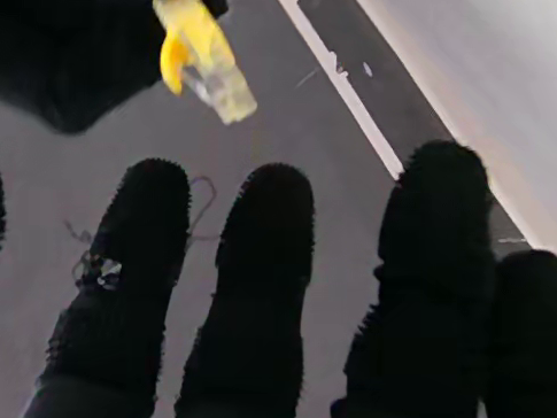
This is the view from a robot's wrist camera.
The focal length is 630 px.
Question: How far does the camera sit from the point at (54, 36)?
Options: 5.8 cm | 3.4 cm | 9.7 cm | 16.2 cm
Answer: 16.2 cm

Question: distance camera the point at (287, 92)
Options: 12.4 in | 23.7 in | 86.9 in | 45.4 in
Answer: 23.7 in

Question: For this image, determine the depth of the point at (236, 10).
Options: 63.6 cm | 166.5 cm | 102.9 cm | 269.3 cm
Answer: 63.6 cm

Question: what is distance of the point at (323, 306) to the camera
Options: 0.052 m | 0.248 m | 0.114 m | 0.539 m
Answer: 0.539 m

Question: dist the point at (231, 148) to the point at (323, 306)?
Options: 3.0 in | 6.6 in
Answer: 6.6 in

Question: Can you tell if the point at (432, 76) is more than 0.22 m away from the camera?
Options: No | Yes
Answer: Yes

